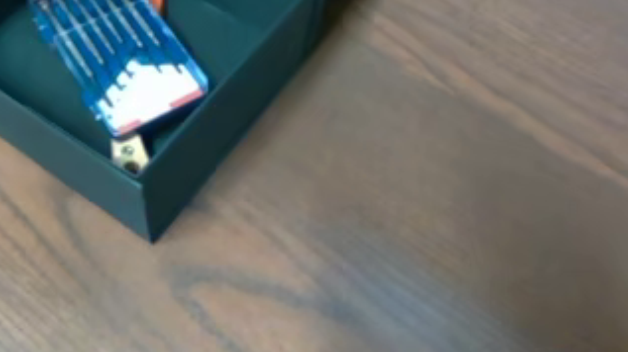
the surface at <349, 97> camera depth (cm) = 46
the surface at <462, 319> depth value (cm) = 39
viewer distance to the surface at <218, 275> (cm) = 38
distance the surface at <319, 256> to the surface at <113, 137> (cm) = 15
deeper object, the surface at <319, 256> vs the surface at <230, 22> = surface at <230, 22>
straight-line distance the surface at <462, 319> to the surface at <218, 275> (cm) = 14
